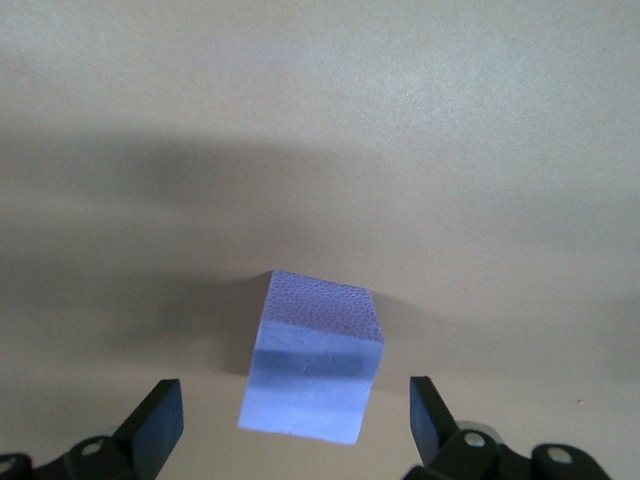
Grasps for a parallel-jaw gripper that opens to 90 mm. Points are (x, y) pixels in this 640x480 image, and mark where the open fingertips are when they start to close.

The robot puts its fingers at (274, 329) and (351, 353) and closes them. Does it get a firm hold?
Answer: No

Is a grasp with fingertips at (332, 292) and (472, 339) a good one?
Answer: No

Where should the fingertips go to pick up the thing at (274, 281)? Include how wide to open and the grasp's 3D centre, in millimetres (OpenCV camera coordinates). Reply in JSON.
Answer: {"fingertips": [[237, 337], [383, 364]], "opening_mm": 80, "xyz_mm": [-6, 59, 207]}

